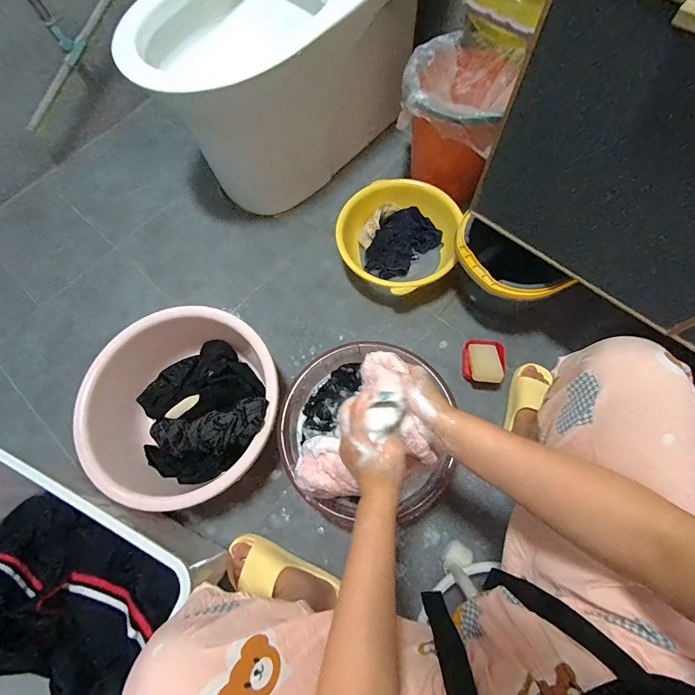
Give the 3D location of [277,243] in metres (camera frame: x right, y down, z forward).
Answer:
(-0.187, -0.281, 0.993)

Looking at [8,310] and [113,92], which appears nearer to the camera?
[8,310]

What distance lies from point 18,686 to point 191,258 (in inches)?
34.69

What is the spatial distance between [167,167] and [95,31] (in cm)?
35.0

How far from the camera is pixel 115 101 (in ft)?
3.521

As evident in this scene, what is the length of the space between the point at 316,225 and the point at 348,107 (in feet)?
0.982

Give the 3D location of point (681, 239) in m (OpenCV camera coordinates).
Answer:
(0.452, -0.147, 0.498)

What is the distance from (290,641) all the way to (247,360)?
0.612 metres

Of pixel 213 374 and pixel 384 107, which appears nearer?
pixel 213 374

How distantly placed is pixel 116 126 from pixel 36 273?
0.506m

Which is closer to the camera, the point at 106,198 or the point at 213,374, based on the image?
the point at 213,374

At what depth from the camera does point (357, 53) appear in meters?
0.865

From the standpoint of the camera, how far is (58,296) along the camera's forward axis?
3.164ft

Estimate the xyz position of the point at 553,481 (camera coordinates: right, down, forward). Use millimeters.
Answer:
(200, 130, 357)

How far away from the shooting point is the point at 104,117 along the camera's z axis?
1.086 metres

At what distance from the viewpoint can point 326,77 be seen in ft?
2.884

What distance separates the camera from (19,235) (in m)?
1.034

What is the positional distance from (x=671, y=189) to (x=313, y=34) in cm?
66.6

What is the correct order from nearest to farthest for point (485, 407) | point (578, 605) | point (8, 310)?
point (578, 605), point (485, 407), point (8, 310)

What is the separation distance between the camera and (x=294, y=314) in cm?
93.3

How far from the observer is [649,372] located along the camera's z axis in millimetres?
358

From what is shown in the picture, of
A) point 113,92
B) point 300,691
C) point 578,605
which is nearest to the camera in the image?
point 300,691

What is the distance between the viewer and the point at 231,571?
27.97 inches
